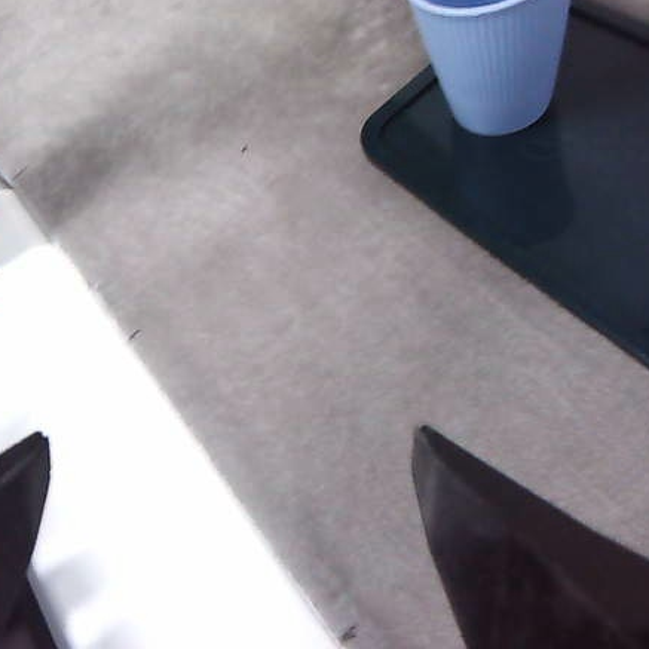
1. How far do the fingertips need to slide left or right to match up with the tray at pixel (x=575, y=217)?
Right: 0.183 metres
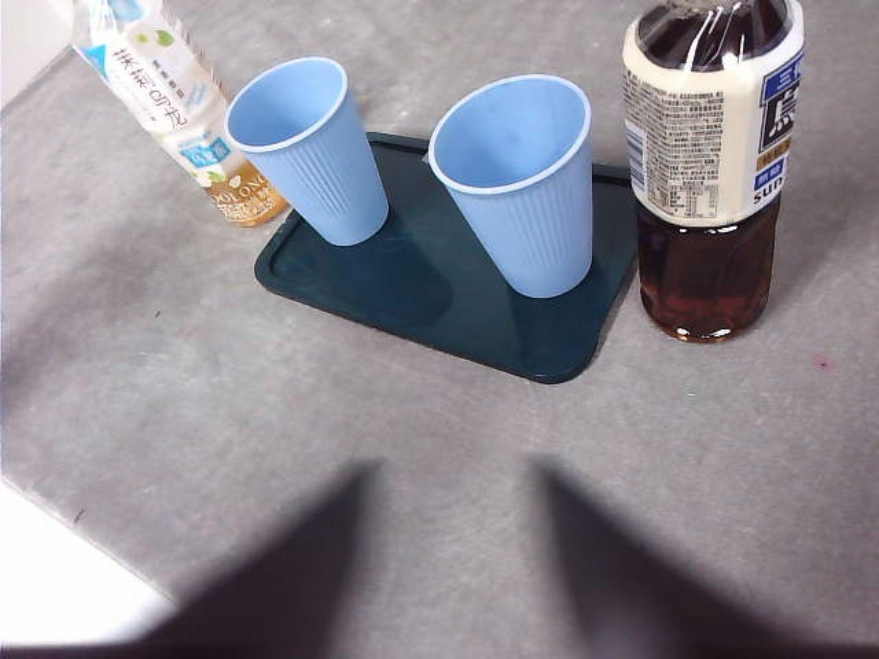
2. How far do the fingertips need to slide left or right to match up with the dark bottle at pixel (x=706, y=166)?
Right: 0.096 metres
